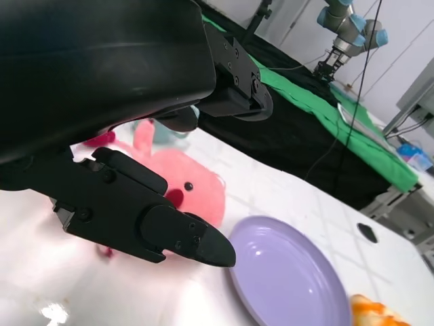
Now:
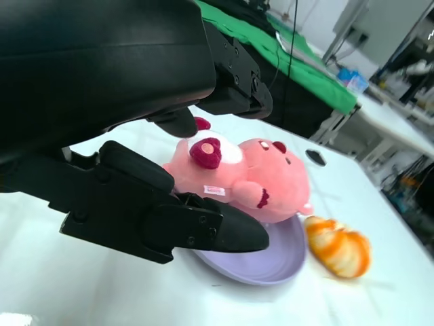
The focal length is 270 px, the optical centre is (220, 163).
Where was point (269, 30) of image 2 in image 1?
[331, 100]
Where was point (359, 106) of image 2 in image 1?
[420, 186]
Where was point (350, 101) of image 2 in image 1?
[410, 179]
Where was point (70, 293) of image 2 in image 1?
[137, 315]
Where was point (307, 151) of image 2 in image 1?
[359, 224]
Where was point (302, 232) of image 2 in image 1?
[347, 307]
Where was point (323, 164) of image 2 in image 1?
[376, 240]
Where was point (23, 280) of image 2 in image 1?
[106, 294]
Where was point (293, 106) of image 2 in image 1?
[347, 175]
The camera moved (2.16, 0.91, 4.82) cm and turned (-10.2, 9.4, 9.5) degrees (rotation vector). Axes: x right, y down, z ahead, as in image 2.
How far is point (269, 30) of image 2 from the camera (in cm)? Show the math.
Same point in image 1: (331, 100)
Lens distortion: small
With the camera's turn undone = (331, 100) rotated by (10.2, -9.4, -9.5) degrees = (272, 37)
Shift in y = 37 - 30 = 7 px, too small to triangulate
Depth by eye ≈ 105.7 cm
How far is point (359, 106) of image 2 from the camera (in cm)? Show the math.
Same point in image 1: (420, 186)
Lens distortion: small
With the camera's turn undone = (420, 186) rotated by (10.2, -9.4, -9.5) degrees = (357, 111)
Shift in y = 111 - 106 = 5 px, too small to triangulate
Depth by eye ≈ 100.9 cm
